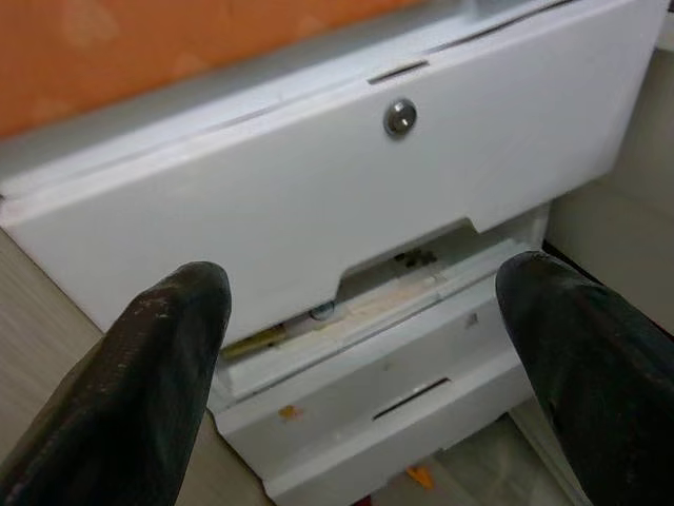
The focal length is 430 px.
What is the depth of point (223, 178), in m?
0.222
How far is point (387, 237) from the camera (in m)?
0.298
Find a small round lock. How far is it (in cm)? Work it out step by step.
Pixel: (399, 117)
Edge pixels: (386, 131), (413, 104)
Apparent size = √((413 - 386)² + (131 - 104)²) = 38 px
Physical size ≈ 2.1 cm
Depth = focal length × physical size / apparent size = 430 × 2.1 / 38 = 23.8 cm
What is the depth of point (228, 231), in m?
0.241
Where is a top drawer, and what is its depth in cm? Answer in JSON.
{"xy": [317, 201], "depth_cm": 25.4}
